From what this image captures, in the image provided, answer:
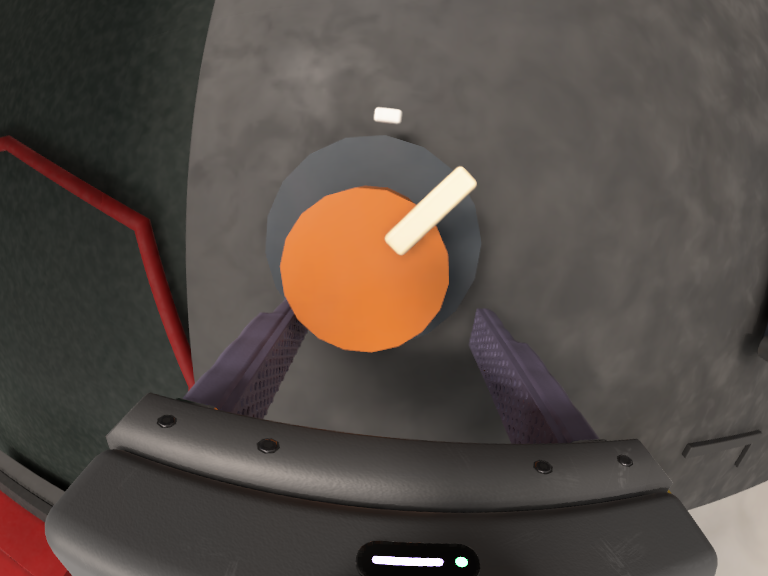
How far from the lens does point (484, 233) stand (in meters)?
0.22

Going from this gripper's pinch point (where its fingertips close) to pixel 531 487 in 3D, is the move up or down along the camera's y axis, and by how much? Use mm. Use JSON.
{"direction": "down", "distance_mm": 23}

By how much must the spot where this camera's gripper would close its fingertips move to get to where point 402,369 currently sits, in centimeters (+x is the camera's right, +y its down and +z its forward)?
(0.8, 3.9, 4.1)

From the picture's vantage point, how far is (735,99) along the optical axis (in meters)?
0.18

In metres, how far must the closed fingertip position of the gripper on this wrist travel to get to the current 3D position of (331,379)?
0.08

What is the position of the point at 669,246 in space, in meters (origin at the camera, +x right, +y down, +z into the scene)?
(0.217, -0.032, 0.218)

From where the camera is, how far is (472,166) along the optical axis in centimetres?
20.8

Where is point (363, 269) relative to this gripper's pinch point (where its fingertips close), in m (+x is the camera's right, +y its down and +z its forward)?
(-0.013, -0.024, -0.069)

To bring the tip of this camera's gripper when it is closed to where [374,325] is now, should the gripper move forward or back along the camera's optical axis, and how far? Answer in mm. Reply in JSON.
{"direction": "back", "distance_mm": 62}

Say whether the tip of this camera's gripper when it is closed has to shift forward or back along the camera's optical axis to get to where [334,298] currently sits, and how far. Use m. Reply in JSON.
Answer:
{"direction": "back", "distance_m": 0.065}

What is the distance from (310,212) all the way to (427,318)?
2.41 inches

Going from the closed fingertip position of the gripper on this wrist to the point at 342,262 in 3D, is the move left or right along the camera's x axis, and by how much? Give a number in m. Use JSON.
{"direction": "left", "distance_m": 0.021}

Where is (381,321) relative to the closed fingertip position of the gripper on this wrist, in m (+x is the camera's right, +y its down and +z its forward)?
(-0.006, -0.004, -0.063)

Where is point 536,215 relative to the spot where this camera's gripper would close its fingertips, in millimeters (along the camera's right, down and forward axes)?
(92, -63, 8)

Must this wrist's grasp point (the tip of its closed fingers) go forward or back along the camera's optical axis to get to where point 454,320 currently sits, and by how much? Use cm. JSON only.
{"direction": "forward", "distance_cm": 3.0}

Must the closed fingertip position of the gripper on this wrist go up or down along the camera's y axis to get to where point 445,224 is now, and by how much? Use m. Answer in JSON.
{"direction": "up", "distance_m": 0.051}

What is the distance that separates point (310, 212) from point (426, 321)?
0.06 metres

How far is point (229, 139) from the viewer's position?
205mm

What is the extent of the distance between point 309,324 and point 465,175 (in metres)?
0.08

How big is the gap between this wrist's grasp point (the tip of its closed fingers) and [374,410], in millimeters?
90
